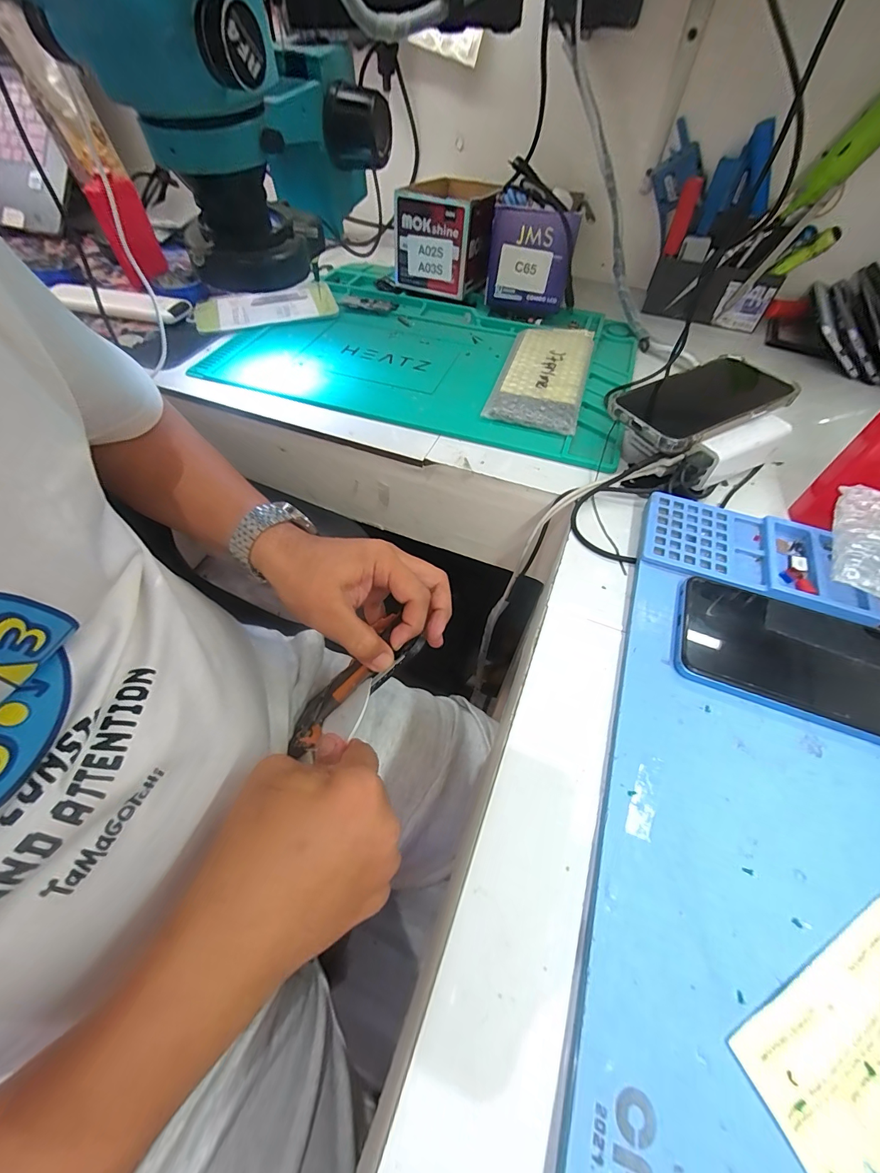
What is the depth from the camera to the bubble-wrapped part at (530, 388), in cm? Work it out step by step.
Edge pixels: (550, 327), (527, 427)
Real span across the line of sight ≈ 10.9 cm
Span in pixels = √((550 - 527)² + (427 - 327)²) = 103 px
Focal length ≈ 420 px
Depth = focal length × real span / span in pixels = 420 × 10.9 / 103 = 44.4 cm
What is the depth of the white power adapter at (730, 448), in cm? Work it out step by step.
Edge pixels: (682, 480), (791, 426)
Real span across the line of sight ≈ 10.3 cm
Span in pixels = √((791 - 682)² + (480 - 426)²) = 122 px
Depth = focal length × real span / span in pixels = 420 × 10.3 / 122 = 35.5 cm
